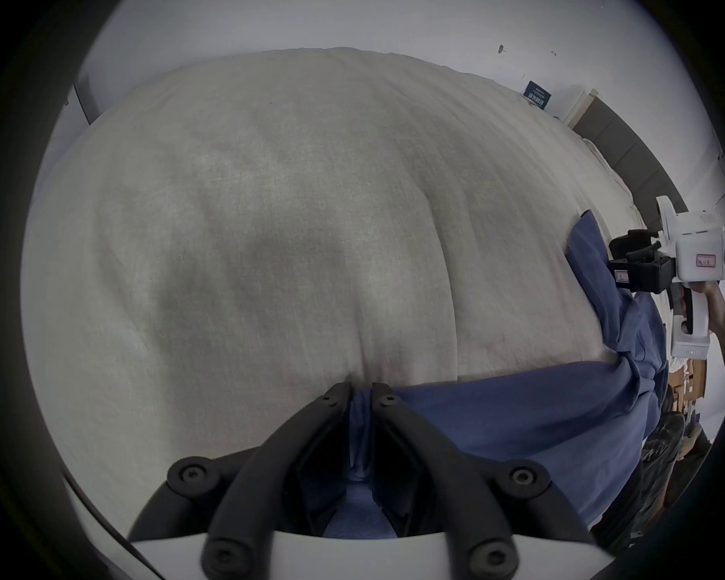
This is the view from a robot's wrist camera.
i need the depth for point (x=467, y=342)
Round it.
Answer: 10 cm
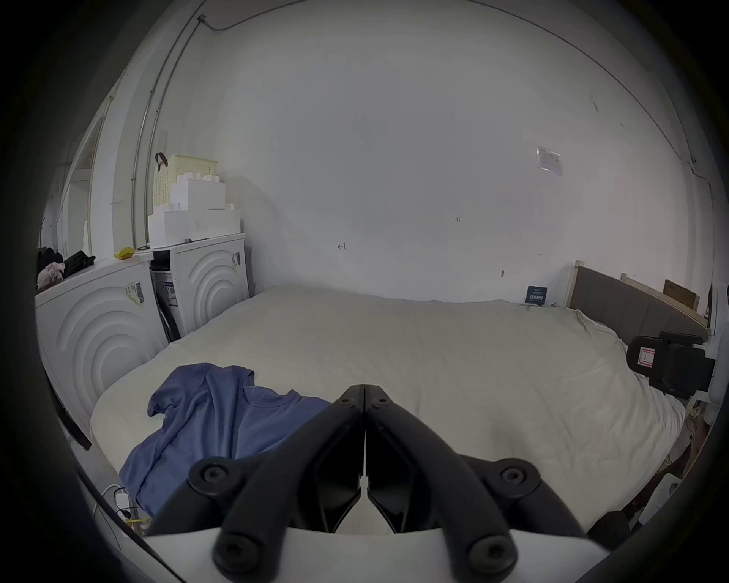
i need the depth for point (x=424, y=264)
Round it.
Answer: 120 cm
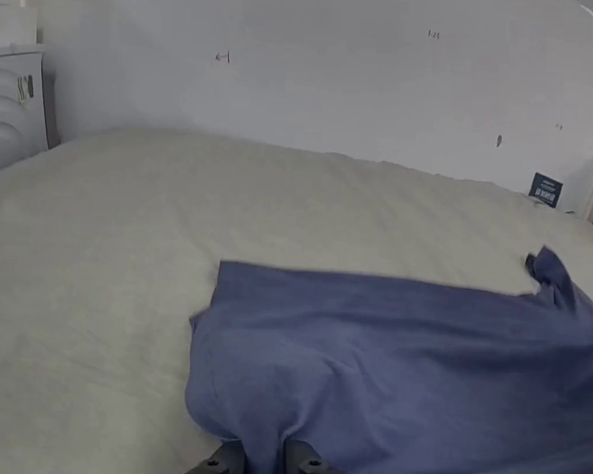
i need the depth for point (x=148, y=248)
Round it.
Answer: 35 cm
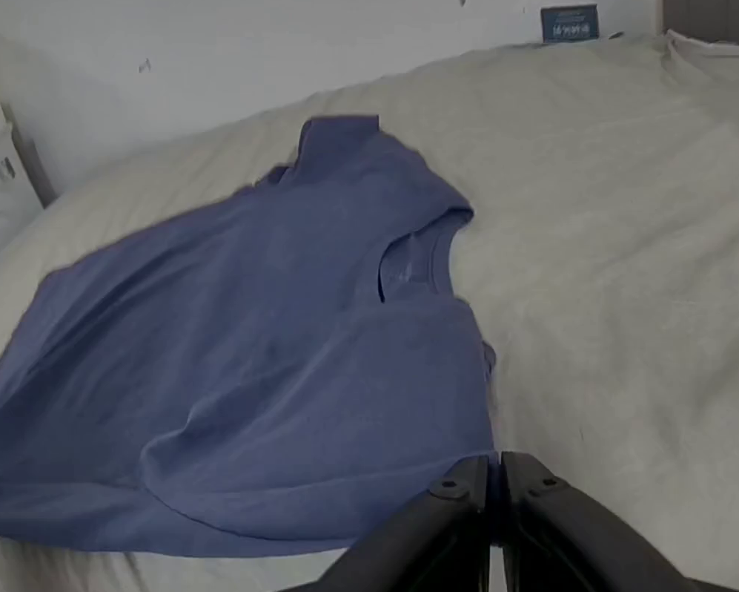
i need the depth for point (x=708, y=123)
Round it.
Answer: 38 cm
